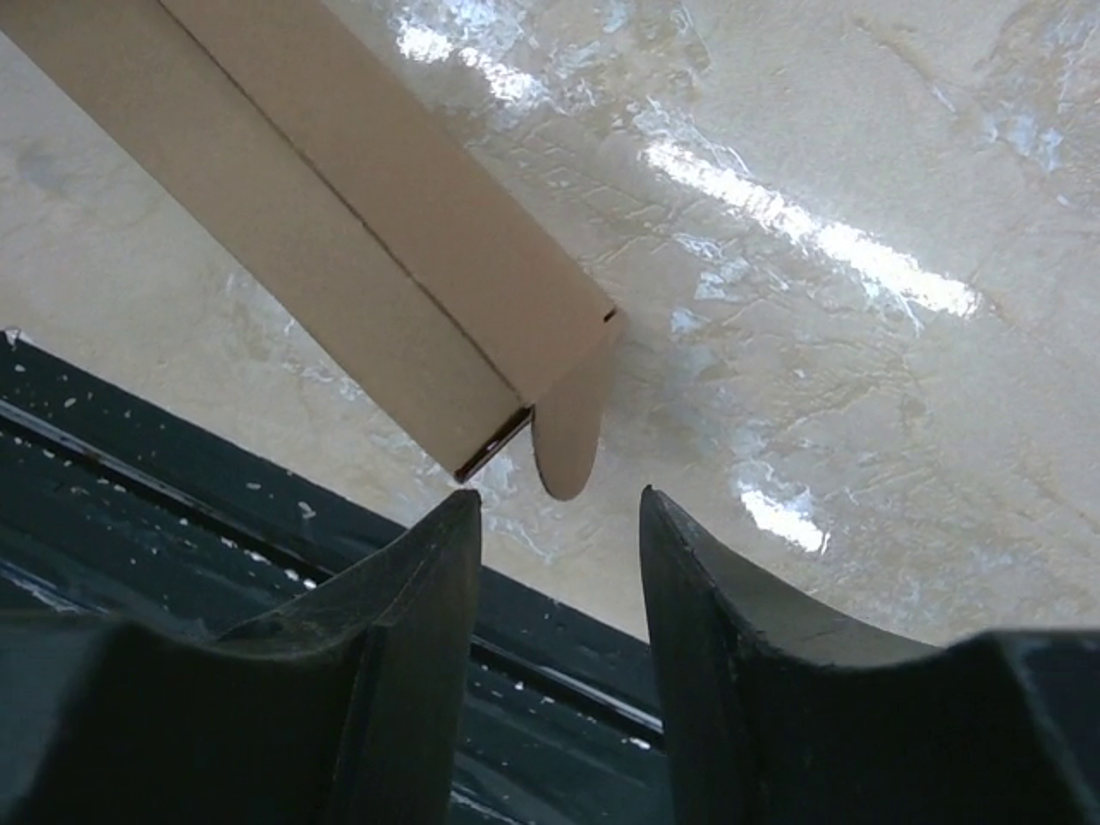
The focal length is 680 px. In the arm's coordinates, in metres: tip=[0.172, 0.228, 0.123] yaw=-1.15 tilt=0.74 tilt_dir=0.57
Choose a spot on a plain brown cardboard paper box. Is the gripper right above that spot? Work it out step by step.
Plain brown cardboard paper box: pixel (509, 318)
Going straight down, the gripper lands at: (599, 427)
Error right in the picture ~ -0.013 m
Error up in the picture ~ 0.040 m
Picture right, in the arm's axes = (cos(yaw), sin(yaw)) = (cos(-1.15), sin(-1.15)) = (0.408, -0.913)
Picture up, in the arm's axes = (-sin(yaw), cos(yaw)) = (0.913, 0.408)
Move = error right * picture right + error up * picture up = -0.013 * (0.408, -0.913) + 0.040 * (0.913, 0.408) = (0.031, 0.028) m
New position = tip + move = (0.172, 0.228) + (0.031, 0.028) = (0.203, 0.256) m
Length of the move = sqrt(0.031**2 + 0.028**2) = 0.042 m
Lined up (within 0.02 m)? 0.042 >= 0.02, so no
